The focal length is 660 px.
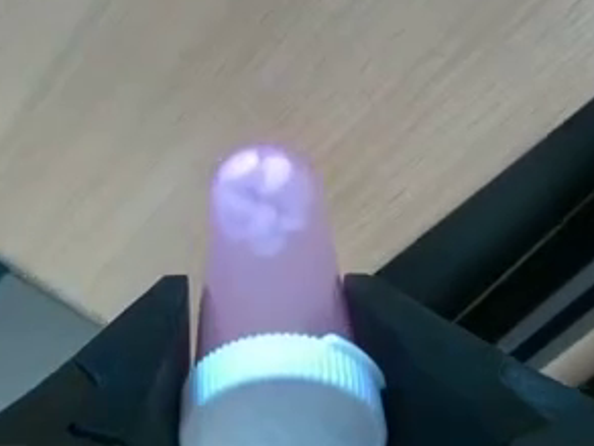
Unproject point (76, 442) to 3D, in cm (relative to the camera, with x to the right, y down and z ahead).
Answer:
(-2.0, 2.0, 5.8)

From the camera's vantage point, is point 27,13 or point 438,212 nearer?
point 27,13

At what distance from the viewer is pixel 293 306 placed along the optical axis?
0.294 ft

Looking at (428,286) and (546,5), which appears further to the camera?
(428,286)

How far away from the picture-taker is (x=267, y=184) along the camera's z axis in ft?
0.386

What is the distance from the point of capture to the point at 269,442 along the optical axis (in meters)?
0.078

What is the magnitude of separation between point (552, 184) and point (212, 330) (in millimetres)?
148

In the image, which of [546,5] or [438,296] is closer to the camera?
[546,5]

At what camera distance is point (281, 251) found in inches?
3.97

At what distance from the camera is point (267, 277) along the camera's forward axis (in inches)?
3.73

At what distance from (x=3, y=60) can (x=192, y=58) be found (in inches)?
1.64

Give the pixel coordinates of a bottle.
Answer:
[267,271]

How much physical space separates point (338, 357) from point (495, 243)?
0.150 meters

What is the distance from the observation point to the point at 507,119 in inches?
5.62

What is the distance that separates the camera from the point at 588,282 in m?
0.204

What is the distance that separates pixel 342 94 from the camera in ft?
0.458

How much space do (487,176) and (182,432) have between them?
0.097 meters

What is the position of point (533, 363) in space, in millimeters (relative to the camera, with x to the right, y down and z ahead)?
(75, 45, 224)
